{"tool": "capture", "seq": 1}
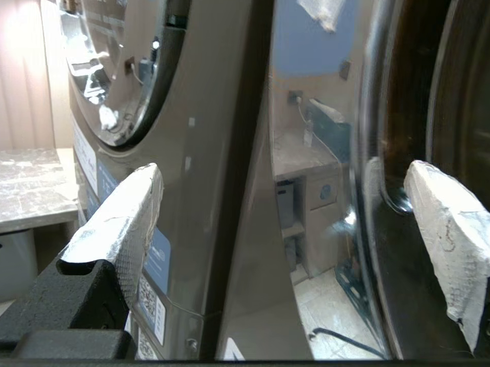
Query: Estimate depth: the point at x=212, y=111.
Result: Roughly 0.323 m
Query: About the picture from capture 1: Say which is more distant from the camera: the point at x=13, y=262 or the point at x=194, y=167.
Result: The point at x=13, y=262
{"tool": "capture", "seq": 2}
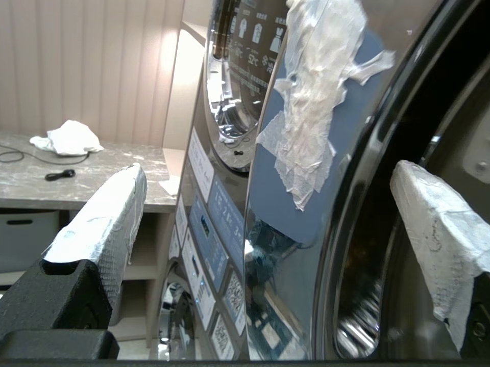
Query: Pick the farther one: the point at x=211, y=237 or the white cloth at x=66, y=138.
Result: The white cloth at x=66, y=138
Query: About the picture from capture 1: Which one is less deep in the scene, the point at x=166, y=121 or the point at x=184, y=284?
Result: The point at x=166, y=121
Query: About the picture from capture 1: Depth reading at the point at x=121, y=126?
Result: Roughly 0.454 m
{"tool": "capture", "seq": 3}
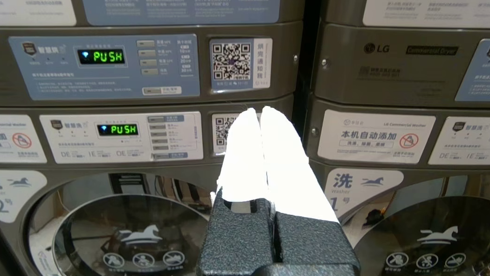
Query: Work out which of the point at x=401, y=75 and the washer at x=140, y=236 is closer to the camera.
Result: The point at x=401, y=75
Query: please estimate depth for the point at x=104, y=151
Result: Roughly 0.564 m
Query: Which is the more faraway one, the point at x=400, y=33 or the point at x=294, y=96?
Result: The point at x=294, y=96
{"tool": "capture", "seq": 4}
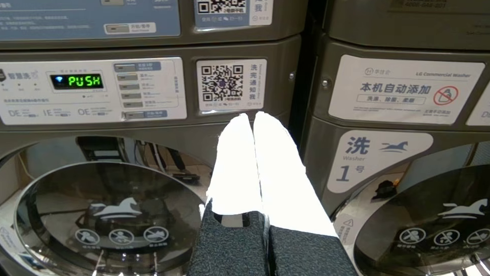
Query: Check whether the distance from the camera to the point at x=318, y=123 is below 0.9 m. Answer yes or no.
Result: Yes
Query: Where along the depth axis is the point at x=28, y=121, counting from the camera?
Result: Roughly 0.488 m
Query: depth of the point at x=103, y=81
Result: Roughly 0.459 m
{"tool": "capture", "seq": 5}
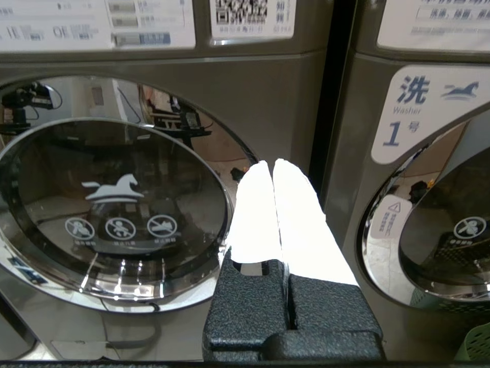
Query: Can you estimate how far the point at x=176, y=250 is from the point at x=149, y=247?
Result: Roughly 0.054 m
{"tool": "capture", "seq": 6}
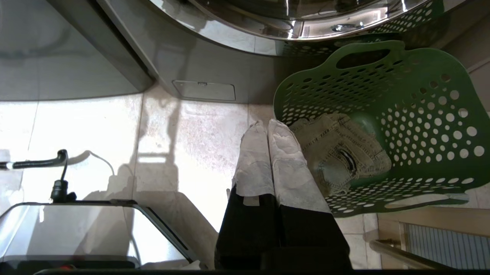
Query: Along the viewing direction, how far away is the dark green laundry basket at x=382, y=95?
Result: Roughly 0.652 m
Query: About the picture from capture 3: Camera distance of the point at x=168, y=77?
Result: Roughly 0.494 m
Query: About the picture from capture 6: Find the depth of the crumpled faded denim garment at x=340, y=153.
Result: Roughly 0.649 m
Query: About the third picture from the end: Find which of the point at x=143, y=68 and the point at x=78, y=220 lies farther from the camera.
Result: The point at x=78, y=220
